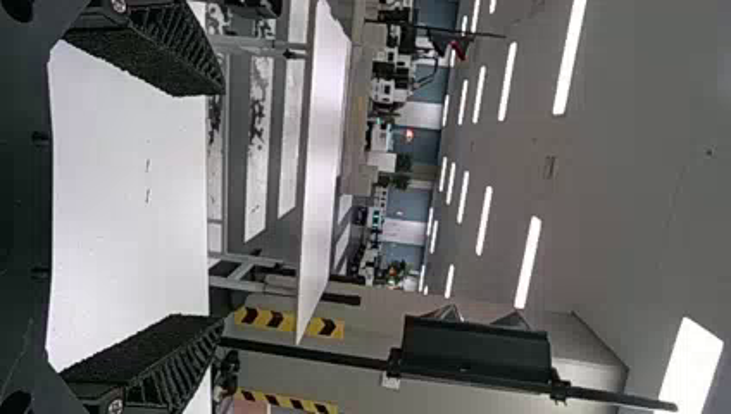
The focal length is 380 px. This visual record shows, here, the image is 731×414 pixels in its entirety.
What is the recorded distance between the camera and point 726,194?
1881mm

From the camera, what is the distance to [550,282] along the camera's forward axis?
12.354ft

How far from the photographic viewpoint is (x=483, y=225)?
6.703m

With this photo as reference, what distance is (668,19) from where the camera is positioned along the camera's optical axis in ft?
8.173

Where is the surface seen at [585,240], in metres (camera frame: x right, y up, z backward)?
(1.886, -0.304, -3.192)

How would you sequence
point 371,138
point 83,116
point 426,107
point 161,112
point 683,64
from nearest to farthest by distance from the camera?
point 83,116 < point 161,112 < point 683,64 < point 371,138 < point 426,107

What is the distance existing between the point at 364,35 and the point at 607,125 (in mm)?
4521

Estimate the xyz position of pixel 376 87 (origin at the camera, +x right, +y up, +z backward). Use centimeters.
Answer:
(26.8, 287.0, -907.1)

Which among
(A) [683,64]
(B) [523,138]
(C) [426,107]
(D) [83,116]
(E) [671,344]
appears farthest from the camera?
(C) [426,107]

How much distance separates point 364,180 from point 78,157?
22.232 ft

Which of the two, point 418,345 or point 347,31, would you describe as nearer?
point 418,345

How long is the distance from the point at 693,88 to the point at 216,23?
2746mm

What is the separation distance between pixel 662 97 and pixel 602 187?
818 millimetres

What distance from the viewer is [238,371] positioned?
8.768ft

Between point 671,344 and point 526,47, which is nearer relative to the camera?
point 671,344

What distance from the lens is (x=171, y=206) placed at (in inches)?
19.94

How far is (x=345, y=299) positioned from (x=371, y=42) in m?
5.288

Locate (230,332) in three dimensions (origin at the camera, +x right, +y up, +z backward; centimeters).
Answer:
(-96.3, -90.3, -265.0)

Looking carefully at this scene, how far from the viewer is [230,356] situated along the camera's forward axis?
8.483ft

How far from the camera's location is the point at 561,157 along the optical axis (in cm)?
389.7

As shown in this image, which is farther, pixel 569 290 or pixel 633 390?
pixel 569 290

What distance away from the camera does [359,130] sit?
7.540 m

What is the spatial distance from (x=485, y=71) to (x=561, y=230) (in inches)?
210.64
